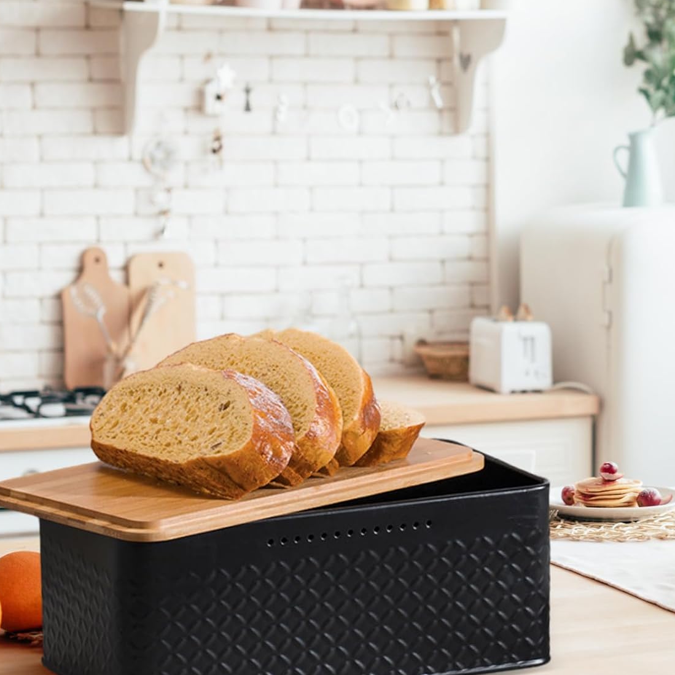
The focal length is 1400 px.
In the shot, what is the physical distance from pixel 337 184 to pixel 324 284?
11.3 inches

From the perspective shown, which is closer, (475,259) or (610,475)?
(610,475)

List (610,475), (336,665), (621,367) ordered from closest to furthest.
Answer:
(336,665) < (610,475) < (621,367)

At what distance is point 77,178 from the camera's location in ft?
12.6

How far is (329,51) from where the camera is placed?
400cm

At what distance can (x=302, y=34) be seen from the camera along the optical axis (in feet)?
13.0

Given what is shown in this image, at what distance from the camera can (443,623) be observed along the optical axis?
1409mm

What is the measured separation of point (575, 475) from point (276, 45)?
1449 mm

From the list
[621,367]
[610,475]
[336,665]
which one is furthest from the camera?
[621,367]

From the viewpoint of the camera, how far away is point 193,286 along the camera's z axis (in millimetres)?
3919

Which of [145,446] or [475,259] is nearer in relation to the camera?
[145,446]

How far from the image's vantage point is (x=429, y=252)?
416 cm

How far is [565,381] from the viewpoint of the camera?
3.88m

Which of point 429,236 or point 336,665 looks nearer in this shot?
point 336,665

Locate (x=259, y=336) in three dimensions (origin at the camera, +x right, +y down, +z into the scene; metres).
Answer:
(-0.09, 0.00, 1.57)

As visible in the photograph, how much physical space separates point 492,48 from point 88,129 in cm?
113

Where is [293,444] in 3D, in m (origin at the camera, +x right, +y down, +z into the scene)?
(-0.04, 0.10, 1.34)

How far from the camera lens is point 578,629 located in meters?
1.57

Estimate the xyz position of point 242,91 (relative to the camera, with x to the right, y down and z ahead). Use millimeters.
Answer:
(-267, -690, 3942)

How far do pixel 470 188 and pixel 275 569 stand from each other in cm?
296

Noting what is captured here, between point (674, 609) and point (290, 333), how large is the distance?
1.81 feet

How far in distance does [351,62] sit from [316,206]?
0.42 m

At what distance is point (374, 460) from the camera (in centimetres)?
147
